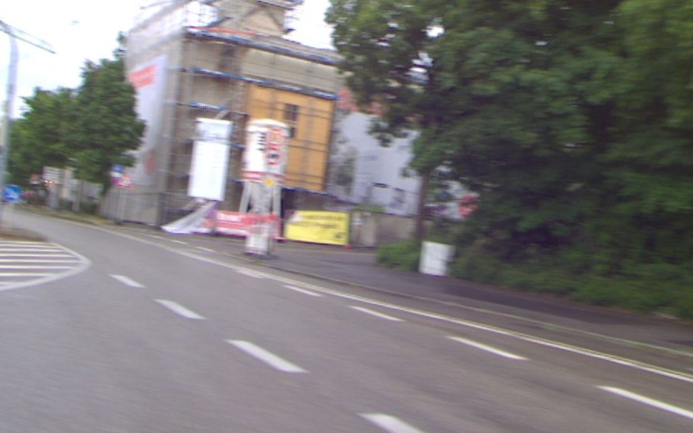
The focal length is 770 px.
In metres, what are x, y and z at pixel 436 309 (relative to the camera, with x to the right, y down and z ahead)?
(1.89, 1.90, 16.37)

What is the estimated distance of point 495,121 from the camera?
20824mm

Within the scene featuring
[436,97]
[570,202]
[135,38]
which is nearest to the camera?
[570,202]

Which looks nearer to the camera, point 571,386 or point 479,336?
point 571,386

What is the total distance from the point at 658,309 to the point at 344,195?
3340cm

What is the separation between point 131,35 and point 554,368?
177 feet

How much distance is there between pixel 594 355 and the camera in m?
11.9

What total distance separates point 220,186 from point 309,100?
8.92 meters

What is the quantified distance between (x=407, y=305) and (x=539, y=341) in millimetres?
4080

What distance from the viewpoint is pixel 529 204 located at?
77.7 feet

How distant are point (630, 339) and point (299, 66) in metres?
38.3

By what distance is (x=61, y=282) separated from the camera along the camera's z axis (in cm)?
1212

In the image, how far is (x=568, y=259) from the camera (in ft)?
68.8

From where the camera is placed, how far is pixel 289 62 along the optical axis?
162ft

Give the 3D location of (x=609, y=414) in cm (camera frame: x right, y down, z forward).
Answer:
(263, 191, 773)

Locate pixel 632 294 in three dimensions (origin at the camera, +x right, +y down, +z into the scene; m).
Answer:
(6.93, 1.83, 18.81)

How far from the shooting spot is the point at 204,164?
142 ft

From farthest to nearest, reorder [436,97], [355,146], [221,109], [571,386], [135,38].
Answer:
[135,38], [355,146], [221,109], [436,97], [571,386]

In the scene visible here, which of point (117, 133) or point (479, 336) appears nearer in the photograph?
point (479, 336)

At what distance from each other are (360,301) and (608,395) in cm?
791

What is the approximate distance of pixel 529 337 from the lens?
13.2 m

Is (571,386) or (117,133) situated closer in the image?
(571,386)

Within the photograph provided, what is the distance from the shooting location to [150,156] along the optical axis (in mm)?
48614
